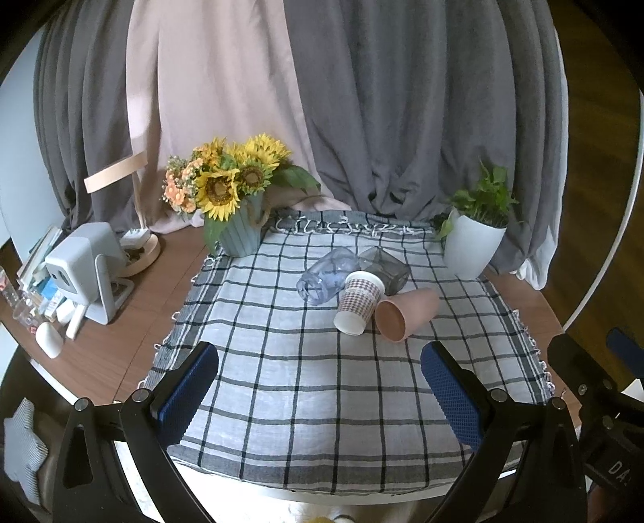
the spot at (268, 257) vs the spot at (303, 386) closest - the spot at (303, 386)
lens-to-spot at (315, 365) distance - 319 mm
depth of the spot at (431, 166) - 414 mm
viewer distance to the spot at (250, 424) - 252 mm
